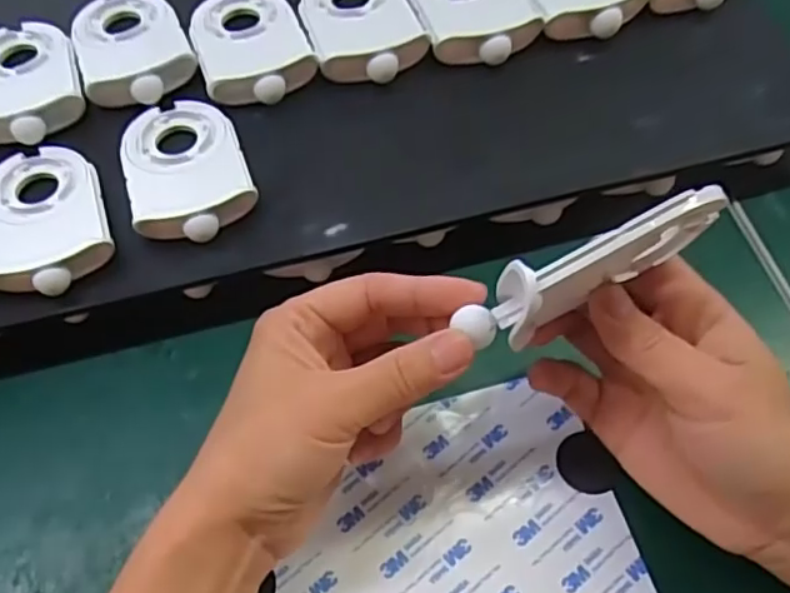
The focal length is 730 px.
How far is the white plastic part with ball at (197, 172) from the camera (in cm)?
35.9
